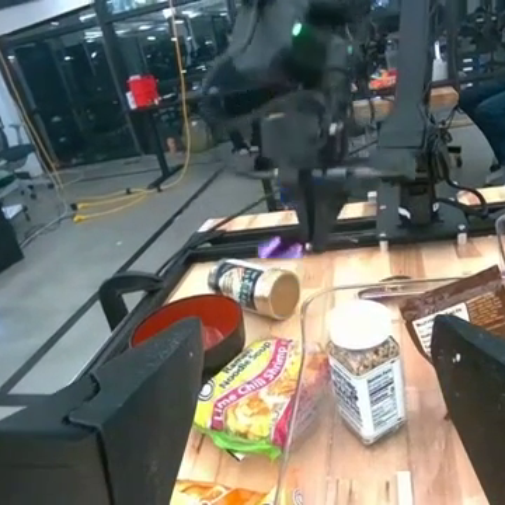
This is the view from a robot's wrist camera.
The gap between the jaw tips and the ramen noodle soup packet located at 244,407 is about 282 millimetres.
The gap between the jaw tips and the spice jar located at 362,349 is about 220 millimetres.
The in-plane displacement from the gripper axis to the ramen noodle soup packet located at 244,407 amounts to 42 millimetres to the left and 185 millimetres down.
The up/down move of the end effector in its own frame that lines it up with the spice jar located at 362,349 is 115 millimetres down.
